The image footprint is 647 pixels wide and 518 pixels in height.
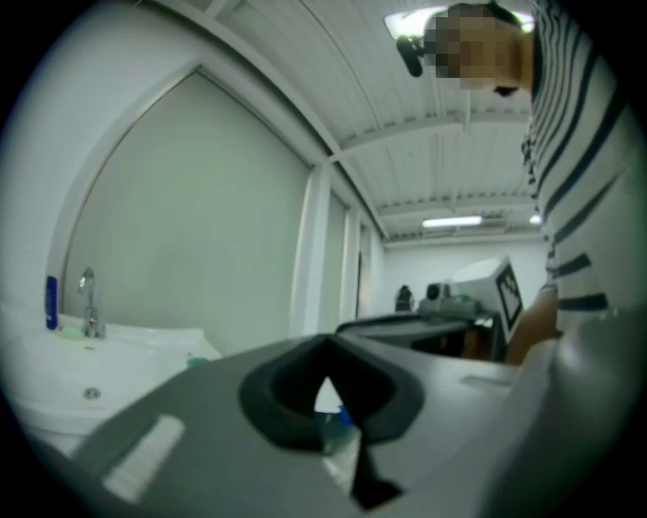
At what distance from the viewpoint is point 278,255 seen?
1.24 m

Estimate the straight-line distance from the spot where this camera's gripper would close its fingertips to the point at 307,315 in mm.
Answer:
1253

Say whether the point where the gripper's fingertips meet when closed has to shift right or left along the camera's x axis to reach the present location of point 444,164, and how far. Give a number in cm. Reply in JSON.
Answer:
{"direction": "right", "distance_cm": 162.4}

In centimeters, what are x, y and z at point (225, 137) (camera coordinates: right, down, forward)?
(-70.4, -87.1, 80.4)

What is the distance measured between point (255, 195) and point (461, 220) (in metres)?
3.28

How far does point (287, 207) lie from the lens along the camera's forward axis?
1339 millimetres

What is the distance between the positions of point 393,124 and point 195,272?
2207mm

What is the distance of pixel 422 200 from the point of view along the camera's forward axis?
7.895 feet

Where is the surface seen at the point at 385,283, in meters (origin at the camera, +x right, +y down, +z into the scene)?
(1.530, 0.630, 3.634)

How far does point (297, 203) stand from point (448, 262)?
11.864ft

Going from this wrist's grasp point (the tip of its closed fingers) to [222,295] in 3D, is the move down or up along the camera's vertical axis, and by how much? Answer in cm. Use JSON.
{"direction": "down", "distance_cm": 17.9}

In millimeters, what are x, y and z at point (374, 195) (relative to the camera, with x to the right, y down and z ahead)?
(883, -1111, 2507)

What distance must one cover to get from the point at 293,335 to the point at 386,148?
231.1 centimetres

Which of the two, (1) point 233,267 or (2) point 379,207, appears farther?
(2) point 379,207

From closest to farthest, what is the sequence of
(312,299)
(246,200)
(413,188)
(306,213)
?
(246,200), (312,299), (306,213), (413,188)

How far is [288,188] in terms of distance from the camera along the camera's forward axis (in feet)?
4.42

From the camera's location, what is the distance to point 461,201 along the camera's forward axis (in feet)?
6.67

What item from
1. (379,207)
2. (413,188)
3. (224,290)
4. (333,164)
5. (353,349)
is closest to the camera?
(353,349)

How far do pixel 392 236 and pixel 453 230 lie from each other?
149.7 centimetres

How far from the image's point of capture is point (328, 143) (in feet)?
4.69

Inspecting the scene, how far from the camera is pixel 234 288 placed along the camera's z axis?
0.90m

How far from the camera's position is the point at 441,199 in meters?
2.26

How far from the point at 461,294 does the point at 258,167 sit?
138.5cm

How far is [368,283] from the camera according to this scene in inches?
108.20

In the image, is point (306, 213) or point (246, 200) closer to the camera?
point (246, 200)

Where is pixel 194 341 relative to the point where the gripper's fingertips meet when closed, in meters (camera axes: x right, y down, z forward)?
(-0.615, 0.335, 0.422)
